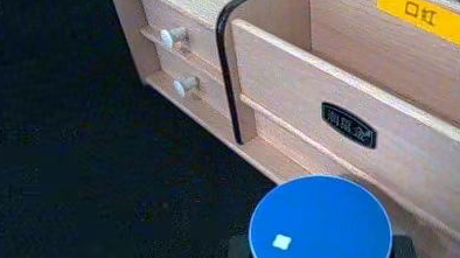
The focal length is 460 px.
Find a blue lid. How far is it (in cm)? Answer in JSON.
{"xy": [321, 236], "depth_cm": 15.1}
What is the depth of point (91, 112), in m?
0.322
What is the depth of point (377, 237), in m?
0.150
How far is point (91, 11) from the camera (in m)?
0.438
